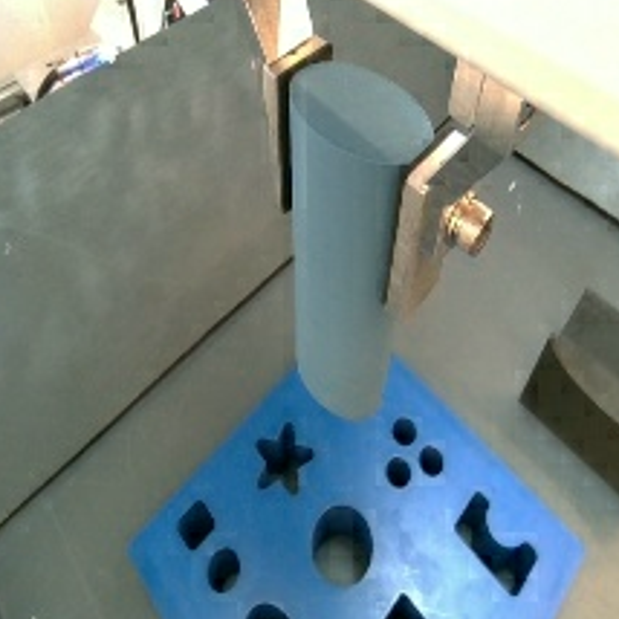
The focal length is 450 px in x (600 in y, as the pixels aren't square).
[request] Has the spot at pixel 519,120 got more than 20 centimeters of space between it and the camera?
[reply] No
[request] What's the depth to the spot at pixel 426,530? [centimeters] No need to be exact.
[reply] 32 centimeters
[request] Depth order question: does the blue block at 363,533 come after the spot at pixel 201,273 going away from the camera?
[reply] No
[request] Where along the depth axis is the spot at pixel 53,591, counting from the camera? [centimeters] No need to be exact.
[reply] 36 centimeters
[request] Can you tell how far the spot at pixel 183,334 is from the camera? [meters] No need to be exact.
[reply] 0.45 meters
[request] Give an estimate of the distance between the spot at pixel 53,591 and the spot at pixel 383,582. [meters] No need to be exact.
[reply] 0.26 meters
